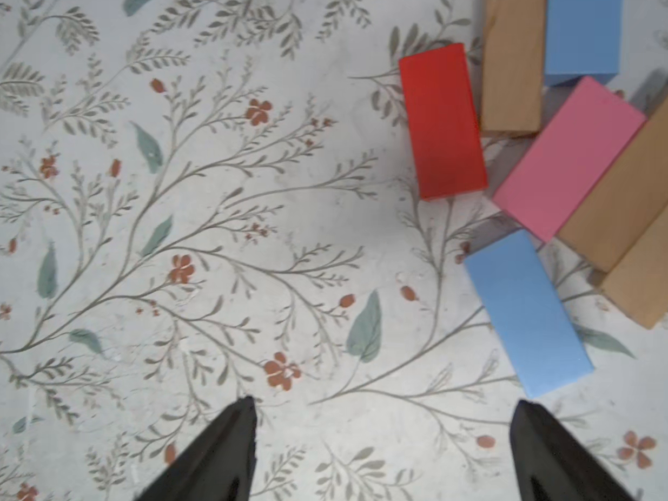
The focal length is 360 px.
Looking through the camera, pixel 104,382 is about 0.237 m away.
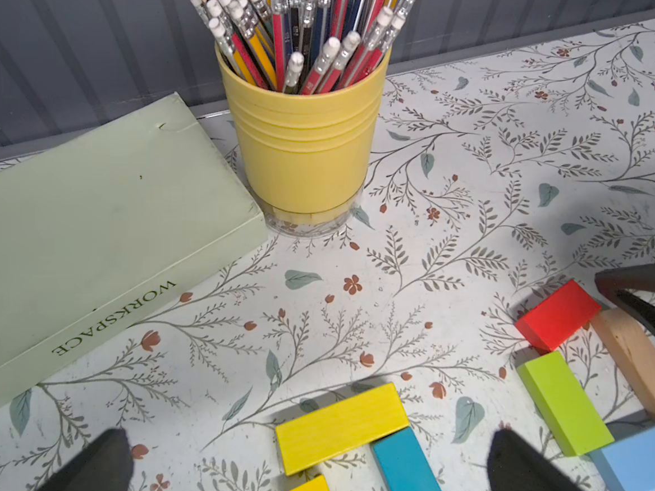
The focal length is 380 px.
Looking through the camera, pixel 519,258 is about 0.350 m away.
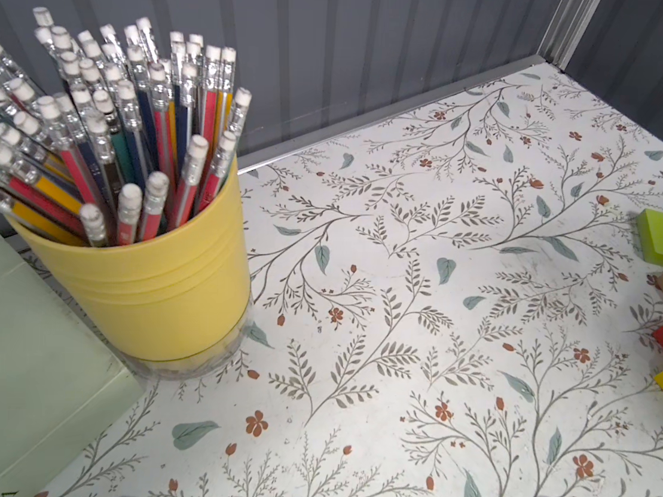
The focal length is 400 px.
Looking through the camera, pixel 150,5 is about 0.349 m away.
